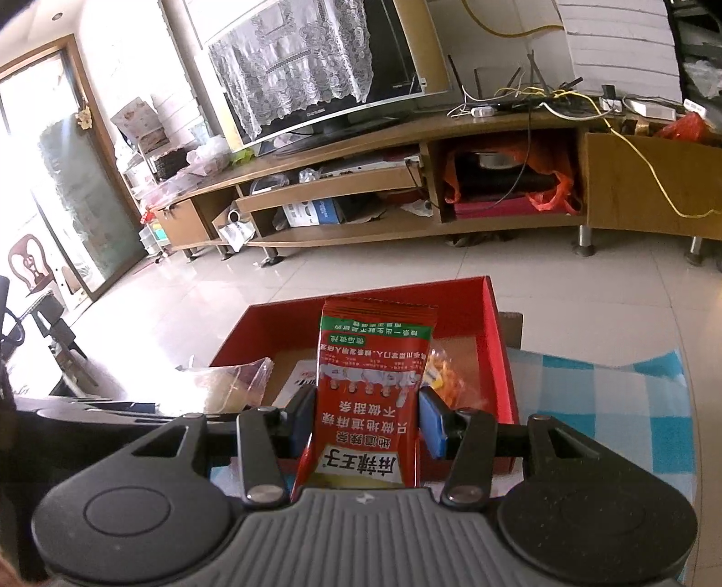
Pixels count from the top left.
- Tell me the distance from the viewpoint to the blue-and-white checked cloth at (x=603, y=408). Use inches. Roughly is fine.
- 9 inches.
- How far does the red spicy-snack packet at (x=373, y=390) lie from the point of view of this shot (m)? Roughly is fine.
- 0.14 meters.
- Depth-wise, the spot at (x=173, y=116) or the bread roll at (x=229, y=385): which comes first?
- The bread roll at (x=229, y=385).
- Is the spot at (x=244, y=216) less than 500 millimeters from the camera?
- No.
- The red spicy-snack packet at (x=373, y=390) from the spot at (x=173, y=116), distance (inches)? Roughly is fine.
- 79 inches.
